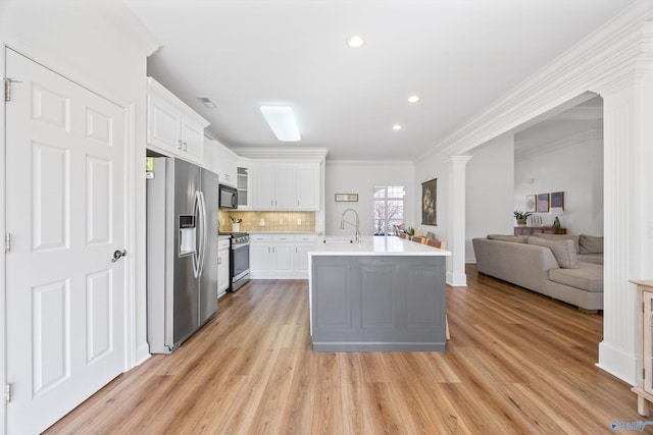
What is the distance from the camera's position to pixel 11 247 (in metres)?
1.43

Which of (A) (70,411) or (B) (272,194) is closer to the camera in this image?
(A) (70,411)

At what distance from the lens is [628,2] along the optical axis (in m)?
1.93

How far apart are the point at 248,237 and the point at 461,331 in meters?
3.80

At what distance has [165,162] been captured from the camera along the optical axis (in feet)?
8.27

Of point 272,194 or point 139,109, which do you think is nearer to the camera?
point 139,109

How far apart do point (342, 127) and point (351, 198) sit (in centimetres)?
300

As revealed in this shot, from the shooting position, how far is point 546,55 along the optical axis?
253 cm

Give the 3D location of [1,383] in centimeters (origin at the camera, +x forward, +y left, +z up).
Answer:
(140, 160, -82)

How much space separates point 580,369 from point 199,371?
301cm

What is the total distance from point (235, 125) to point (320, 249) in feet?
9.05

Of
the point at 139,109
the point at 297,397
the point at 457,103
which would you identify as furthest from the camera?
the point at 457,103

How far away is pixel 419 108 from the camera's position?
12.4 feet

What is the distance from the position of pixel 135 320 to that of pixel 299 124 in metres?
3.29

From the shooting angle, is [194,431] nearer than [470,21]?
Yes

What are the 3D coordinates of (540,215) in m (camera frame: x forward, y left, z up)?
(8.39, -6.31, 0.06)

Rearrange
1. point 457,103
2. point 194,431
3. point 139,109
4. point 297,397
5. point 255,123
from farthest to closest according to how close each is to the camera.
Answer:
point 255,123, point 457,103, point 139,109, point 297,397, point 194,431

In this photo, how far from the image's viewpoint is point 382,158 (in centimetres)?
702

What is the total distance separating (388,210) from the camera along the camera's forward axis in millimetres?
7527

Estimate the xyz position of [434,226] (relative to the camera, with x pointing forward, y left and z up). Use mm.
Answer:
(6141, -2327, -199)

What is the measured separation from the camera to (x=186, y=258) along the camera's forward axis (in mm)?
2719

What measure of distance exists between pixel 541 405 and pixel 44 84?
3.54 meters

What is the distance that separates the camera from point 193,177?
9.27ft
